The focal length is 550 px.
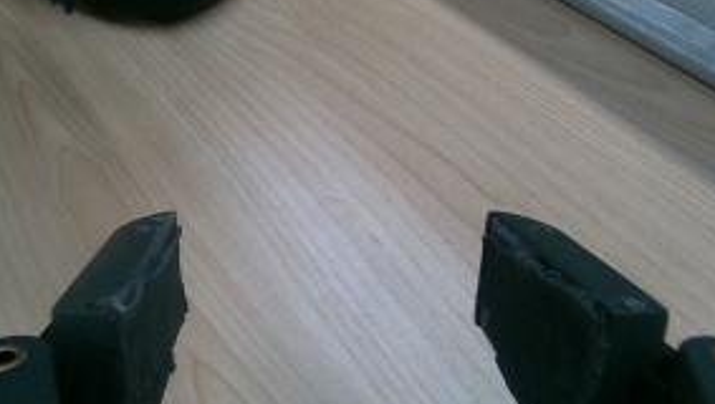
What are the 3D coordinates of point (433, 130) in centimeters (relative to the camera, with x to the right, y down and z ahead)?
(3.1, -3.1, 24.3)

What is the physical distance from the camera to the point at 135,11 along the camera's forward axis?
0.286 metres

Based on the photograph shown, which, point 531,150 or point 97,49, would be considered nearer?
point 531,150

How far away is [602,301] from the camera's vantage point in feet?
0.241

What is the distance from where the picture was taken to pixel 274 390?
182mm

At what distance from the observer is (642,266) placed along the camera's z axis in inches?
8.09

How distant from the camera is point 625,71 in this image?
259mm

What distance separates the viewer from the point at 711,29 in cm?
26.5

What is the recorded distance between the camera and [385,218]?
8.60 inches

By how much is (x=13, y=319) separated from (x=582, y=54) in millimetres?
268

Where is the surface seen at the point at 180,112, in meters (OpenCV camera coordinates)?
(-0.084, -0.043, 0.253)

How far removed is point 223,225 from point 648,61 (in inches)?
7.84

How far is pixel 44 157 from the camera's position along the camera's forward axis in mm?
241

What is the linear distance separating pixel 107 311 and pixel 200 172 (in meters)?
0.175

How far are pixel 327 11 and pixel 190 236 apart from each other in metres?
0.144

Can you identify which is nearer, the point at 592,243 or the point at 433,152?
the point at 592,243

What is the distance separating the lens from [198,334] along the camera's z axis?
193 millimetres

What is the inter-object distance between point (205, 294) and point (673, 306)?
162 millimetres

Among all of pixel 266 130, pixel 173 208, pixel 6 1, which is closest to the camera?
pixel 173 208

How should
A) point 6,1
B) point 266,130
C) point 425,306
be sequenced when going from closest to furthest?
point 425,306, point 266,130, point 6,1

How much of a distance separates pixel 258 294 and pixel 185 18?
17.1cm

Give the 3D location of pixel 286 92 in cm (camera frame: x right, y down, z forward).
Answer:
(-3.4, -5.2, 25.9)
